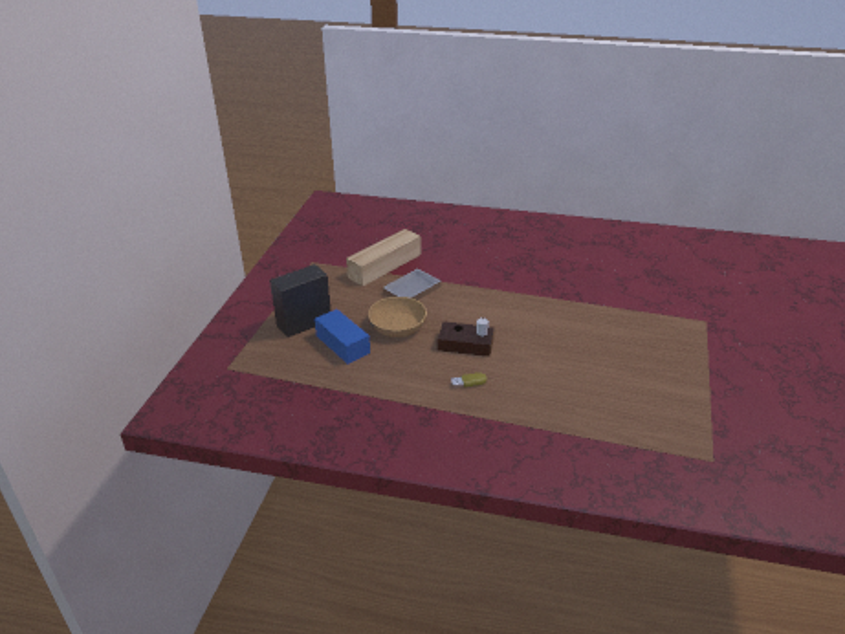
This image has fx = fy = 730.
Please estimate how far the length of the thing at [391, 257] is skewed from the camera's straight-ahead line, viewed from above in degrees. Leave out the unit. 44
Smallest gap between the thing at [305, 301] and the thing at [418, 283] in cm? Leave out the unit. 8.8
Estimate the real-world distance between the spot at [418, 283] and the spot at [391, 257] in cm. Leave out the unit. 5.8
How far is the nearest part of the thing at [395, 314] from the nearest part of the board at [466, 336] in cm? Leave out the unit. 2.3
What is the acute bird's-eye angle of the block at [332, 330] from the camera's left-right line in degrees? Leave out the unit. 52
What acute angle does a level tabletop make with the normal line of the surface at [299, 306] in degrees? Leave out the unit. 0
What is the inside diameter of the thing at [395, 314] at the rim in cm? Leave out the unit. 7.1
